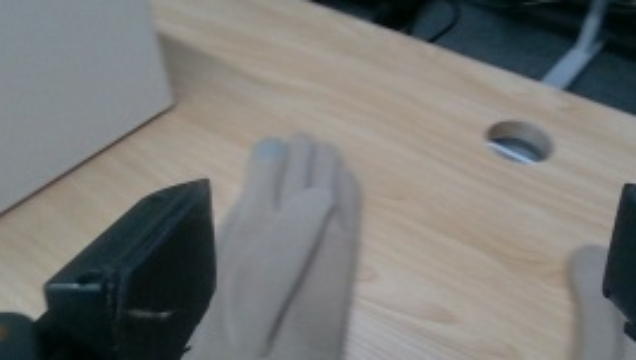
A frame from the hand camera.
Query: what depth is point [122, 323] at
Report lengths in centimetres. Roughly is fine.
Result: 7
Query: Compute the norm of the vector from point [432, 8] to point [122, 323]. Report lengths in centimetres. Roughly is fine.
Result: 191
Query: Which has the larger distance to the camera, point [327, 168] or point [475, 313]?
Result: point [327, 168]
